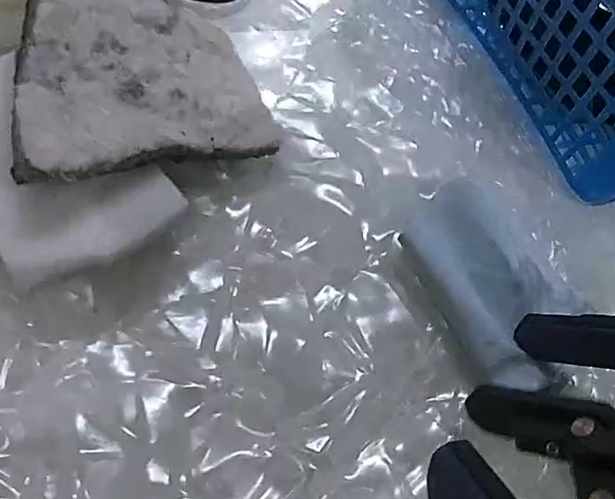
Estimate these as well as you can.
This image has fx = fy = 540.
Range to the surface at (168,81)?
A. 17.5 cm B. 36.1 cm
A
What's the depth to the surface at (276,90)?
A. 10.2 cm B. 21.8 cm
B
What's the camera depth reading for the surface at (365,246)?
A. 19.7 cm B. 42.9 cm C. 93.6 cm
A
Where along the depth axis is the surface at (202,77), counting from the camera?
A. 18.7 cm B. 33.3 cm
A
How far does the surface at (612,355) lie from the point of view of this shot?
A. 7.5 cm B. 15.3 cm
B
